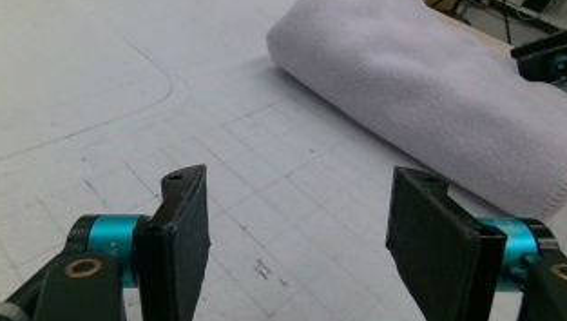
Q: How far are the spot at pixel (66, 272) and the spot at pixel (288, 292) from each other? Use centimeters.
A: 10.1 centimeters.
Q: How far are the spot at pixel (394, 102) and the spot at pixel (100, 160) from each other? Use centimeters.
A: 16.2 centimeters.
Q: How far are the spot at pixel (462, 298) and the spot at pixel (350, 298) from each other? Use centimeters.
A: 8.8 centimeters.
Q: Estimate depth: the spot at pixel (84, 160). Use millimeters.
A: 175 millimeters.
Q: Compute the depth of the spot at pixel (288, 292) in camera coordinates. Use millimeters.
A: 150 millimeters.
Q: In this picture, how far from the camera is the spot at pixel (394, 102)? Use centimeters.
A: 23.3 centimeters.
